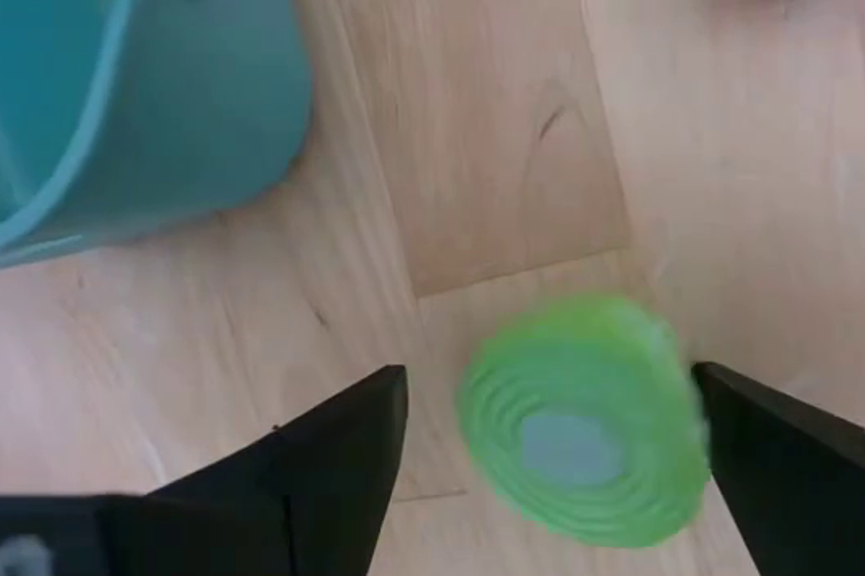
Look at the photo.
1. Looking at the gripper, is the teal tub at <143, 95> off to its left or its right?
Options: right | left
left
